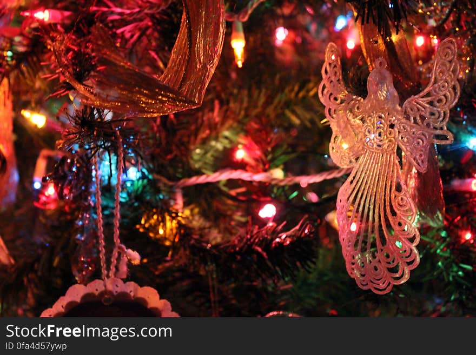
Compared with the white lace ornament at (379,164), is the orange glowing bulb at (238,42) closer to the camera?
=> No.
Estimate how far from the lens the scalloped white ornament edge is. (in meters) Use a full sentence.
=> The distance from the camera to the scalloped white ornament edge comes out to 0.419 m.
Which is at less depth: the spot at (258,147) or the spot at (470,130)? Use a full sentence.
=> Looking at the spot at (258,147) and the spot at (470,130), the camera sits closer to the spot at (470,130).
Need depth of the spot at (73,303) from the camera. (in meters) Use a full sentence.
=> The distance from the camera to the spot at (73,303) comes out to 0.418 m.
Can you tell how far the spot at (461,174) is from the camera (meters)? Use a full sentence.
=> The depth at the spot at (461,174) is 0.469 m.
